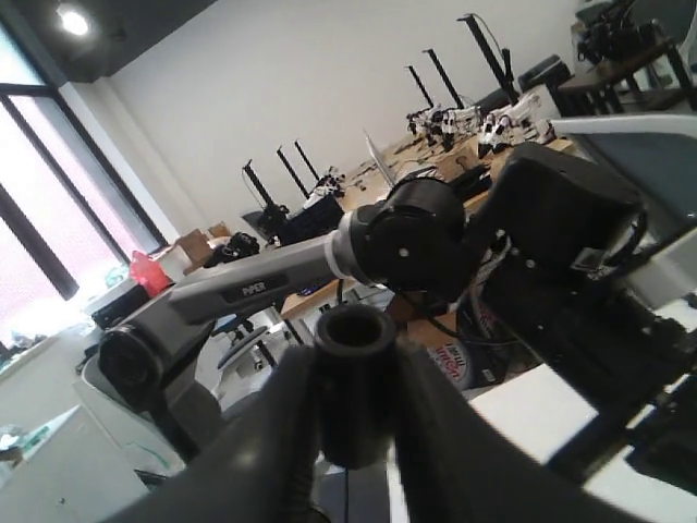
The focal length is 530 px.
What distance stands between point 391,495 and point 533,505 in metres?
0.793

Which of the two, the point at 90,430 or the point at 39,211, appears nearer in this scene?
the point at 90,430

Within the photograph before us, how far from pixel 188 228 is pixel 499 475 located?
5.780m

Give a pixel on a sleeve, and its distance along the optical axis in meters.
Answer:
[354,339], 0.115 meters

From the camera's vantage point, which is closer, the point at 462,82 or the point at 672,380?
the point at 672,380

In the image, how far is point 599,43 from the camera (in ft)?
6.663

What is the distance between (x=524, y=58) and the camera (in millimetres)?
5028

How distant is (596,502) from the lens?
6.3cm

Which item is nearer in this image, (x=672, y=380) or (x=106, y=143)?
(x=672, y=380)

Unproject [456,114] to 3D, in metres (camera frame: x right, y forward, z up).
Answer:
(0.656, 3.288, 0.750)

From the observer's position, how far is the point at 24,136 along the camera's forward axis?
439.0 centimetres

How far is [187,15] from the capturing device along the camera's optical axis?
5225mm

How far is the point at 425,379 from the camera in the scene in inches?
3.86

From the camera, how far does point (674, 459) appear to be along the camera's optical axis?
26.7 cm

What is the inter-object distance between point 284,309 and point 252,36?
155.45 inches

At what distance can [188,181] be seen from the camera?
563.1 centimetres

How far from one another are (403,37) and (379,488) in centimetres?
482.7

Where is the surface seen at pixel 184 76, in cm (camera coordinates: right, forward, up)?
(-165.8, 537.9, 160.4)
